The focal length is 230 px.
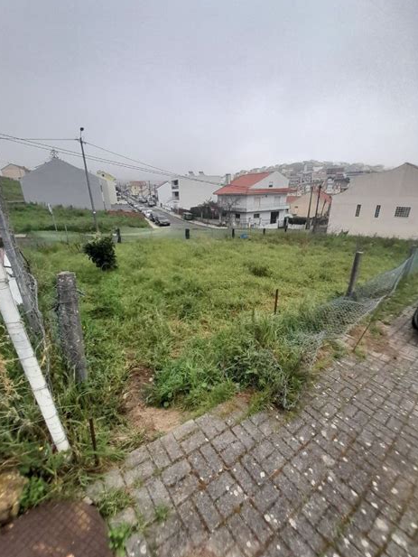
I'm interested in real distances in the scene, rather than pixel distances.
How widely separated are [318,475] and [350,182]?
23.3 m

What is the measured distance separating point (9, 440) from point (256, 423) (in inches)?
71.7

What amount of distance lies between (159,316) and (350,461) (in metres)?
2.84

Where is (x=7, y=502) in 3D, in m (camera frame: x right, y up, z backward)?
(-1.13, -1.25, -1.28)

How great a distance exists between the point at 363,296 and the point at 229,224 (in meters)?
24.4

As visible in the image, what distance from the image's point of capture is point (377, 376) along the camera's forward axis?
2710mm

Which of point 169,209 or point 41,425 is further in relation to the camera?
point 169,209

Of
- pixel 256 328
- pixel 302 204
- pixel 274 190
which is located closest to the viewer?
pixel 256 328

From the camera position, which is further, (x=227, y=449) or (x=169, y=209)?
(x=169, y=209)

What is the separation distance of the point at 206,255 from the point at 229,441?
657 cm

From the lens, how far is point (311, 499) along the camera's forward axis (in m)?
1.52

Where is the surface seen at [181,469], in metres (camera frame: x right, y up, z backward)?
(-0.20, -1.37, -1.64)

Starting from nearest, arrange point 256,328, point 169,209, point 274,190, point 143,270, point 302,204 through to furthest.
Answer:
point 256,328
point 143,270
point 274,190
point 302,204
point 169,209

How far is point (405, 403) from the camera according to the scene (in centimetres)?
235

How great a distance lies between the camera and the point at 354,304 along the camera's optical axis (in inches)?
151

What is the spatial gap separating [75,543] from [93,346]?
1886mm

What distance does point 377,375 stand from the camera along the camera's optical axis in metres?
2.74

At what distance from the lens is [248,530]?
1.37 m

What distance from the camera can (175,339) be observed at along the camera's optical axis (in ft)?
10.8

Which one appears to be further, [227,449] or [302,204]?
[302,204]

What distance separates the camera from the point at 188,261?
7226 millimetres

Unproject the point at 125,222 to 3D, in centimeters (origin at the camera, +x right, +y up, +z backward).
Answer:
(-756, 507, -2046)

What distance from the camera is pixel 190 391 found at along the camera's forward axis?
2.29m
